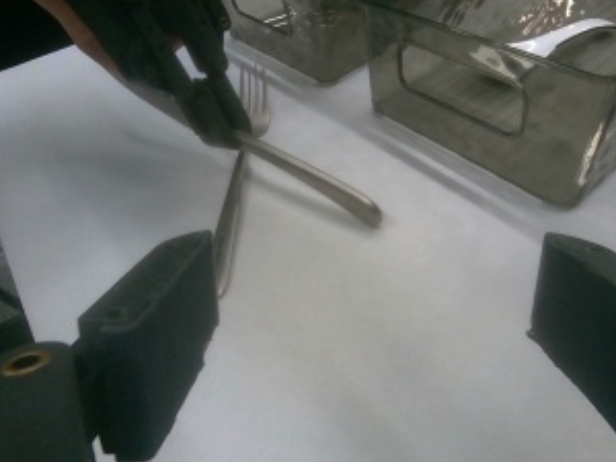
The spot at x=278, y=83 appears at a camera distance of 35.5 cm.
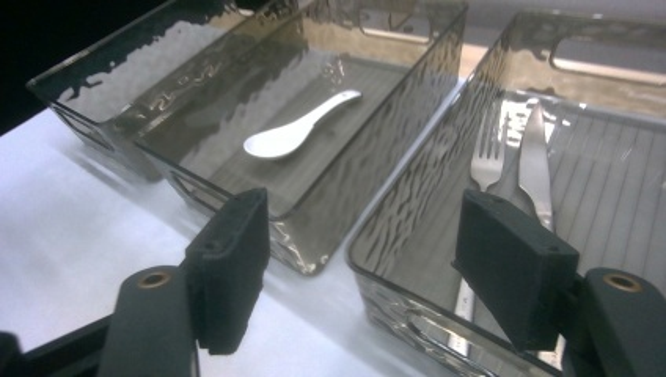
The spot at x=633, y=170 appears at a camera distance of 24.9 cm.
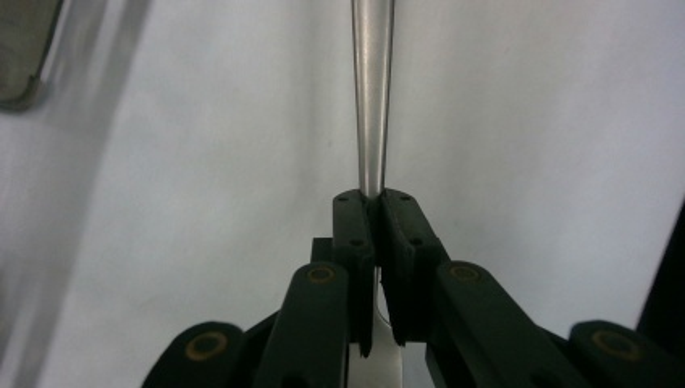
The spot at x=488, y=71 appears at a camera distance of 13.1 cm.
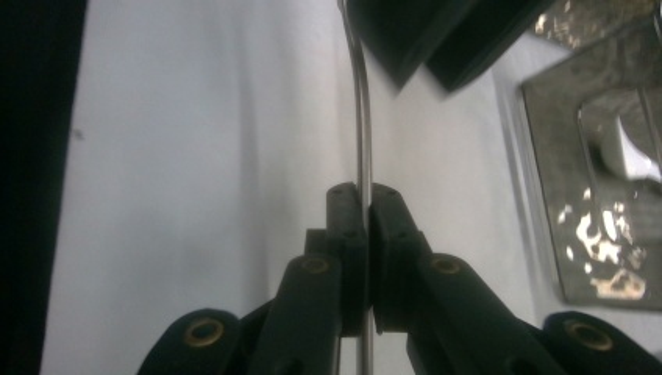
The spot at x=402, y=60 appears at a camera distance of 7.0 cm.
